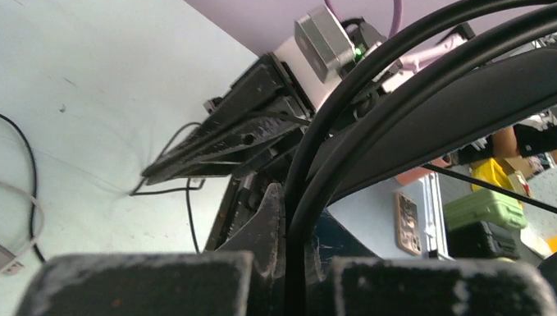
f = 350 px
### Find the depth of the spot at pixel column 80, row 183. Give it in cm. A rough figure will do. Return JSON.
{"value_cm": 46}

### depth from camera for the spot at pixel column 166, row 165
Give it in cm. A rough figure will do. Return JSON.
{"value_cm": 26}

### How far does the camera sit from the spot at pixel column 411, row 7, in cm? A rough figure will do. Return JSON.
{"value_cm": 69}

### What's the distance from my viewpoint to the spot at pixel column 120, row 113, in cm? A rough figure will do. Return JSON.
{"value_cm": 53}

